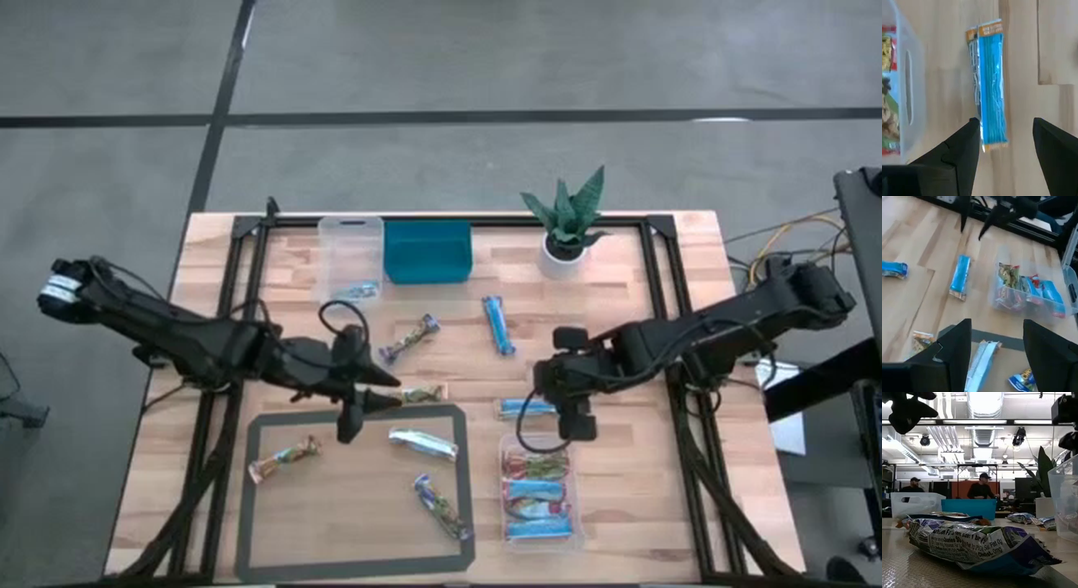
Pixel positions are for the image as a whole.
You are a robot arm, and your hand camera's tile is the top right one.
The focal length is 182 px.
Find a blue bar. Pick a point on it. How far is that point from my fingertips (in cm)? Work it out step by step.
Where the fingertips would meet: pixel (1011, 128), depth: about 10.9 cm
Blue bar: pixel (991, 81), depth: about 18.5 cm
Forward = object depth - fingertip depth = 18.5 - 10.9 = 7.6 cm
Right of the fingertips: about -1.2 cm
Down from the fingertips: about -3.5 cm
Total distance = sqrt(forward^2 + right^2 + down^2) = sqrt(7.6^2 + (-1.2)^2 + (-3.5)^2) = 8.5 cm
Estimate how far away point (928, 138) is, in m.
0.20
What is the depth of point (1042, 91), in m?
0.21
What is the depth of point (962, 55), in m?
0.20
